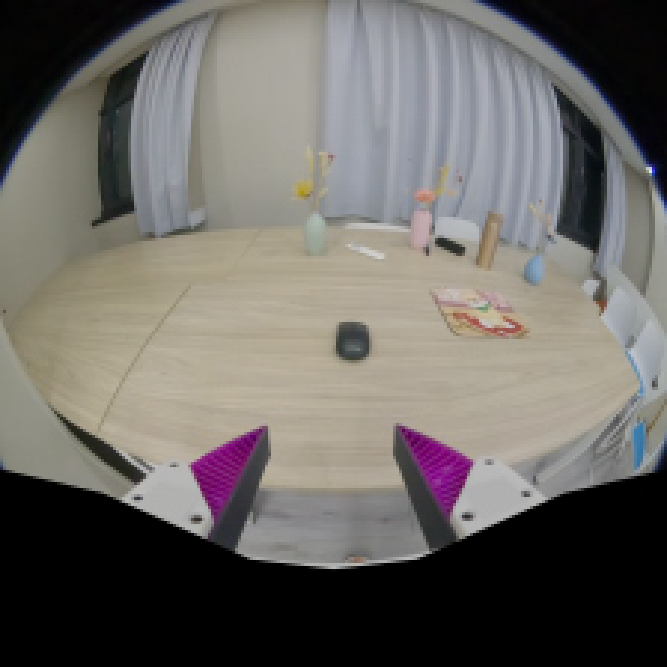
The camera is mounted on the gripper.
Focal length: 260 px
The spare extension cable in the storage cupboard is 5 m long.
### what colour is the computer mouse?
The mouse is black.

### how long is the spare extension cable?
5 m

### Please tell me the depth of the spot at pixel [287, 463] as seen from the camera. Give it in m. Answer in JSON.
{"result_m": 0.302}

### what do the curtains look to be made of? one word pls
Fabric

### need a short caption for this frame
Gripper facing a meeting-room table

